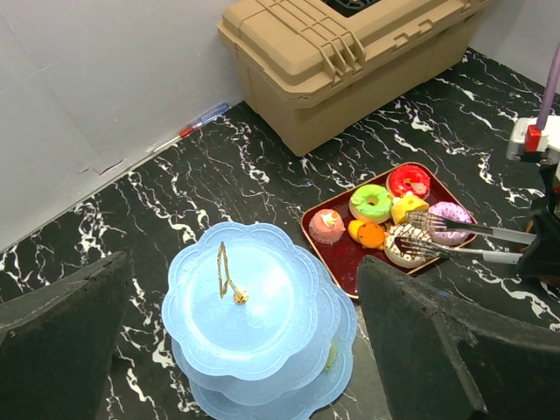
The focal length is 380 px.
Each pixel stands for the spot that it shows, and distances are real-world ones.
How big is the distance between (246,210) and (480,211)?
38.4 centimetres

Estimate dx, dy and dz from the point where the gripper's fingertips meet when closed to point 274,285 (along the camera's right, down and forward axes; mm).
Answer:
(9, 57, 230)

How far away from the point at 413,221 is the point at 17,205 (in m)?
0.680

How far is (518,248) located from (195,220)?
0.514m

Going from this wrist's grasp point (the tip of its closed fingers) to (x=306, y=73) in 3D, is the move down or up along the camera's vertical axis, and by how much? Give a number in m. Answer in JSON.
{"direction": "up", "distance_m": 0.212}

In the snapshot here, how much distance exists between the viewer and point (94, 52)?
1.879ft

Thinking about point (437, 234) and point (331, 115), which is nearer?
point (437, 234)

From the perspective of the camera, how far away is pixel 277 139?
74.1 centimetres

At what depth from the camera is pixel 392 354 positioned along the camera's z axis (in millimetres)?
115

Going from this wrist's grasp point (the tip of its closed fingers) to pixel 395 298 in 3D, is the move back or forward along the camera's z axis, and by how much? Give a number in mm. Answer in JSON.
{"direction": "back", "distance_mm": 36}

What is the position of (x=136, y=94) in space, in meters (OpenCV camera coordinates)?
(-0.260, -0.208, 0.664)

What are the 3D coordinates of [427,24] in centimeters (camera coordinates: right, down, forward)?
(22.6, -28.6, 59.9)

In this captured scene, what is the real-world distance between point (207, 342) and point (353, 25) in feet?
1.566

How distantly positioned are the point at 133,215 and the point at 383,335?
0.631 metres

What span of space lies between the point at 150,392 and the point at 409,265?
421mm

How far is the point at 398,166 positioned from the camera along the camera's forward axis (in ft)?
2.195

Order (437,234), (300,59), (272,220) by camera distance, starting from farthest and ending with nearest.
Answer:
(272,220) > (437,234) > (300,59)

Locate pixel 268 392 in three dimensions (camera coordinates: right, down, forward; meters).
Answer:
(-0.013, 0.193, 0.397)

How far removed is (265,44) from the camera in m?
0.559

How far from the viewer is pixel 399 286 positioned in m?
0.111

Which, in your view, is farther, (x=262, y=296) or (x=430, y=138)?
(x=430, y=138)

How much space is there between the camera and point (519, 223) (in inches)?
24.38

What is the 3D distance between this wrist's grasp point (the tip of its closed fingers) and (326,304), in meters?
0.265

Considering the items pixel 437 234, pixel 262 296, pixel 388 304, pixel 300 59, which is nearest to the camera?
pixel 388 304

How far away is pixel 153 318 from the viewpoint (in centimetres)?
57.6

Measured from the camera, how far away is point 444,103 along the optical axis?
0.756m

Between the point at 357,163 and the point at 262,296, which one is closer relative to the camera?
the point at 262,296
